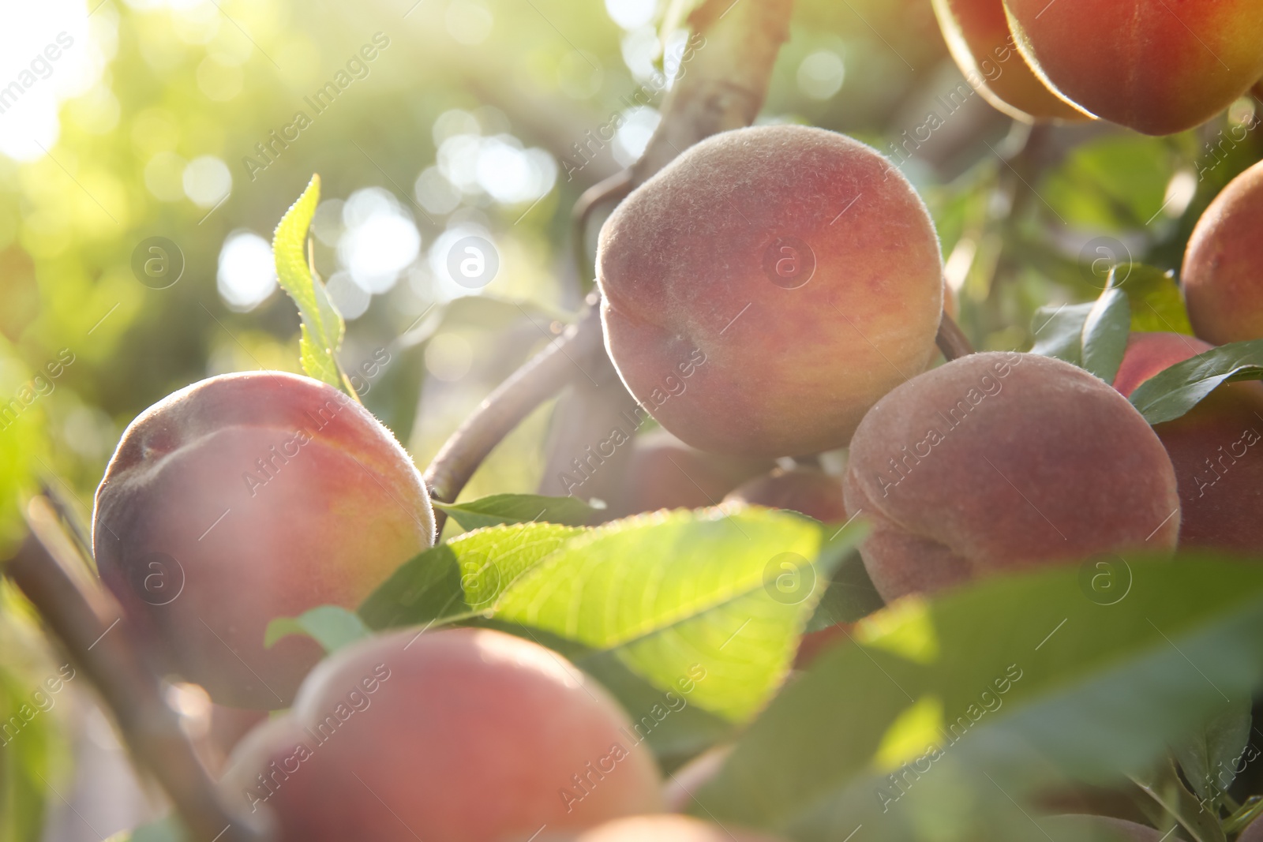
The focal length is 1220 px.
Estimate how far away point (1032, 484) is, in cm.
23.2
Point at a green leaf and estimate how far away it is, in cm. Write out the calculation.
Position in the image: (687, 597)
Edges: (498, 602), (824, 589)
Span in the image = sqrt((824 - 498)^2 + (602 - 589)^2) = 326 px
Actual span ≈ 5.3 cm
Depth = focal length * actual span / span in the image = 1220 * 5.3 / 326 = 19.8 cm
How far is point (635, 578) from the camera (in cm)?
20.0
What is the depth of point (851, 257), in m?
0.275
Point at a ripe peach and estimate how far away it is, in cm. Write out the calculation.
Position in the image: (770, 290)
Edges: (612, 357), (928, 218)
Span in the image = sqrt((928 - 612)^2 + (357 - 218)^2) = 345 px
Actual span ≈ 7.9 cm
Depth = focal length * actual span / span in the image = 1220 * 7.9 / 345 = 27.9 cm
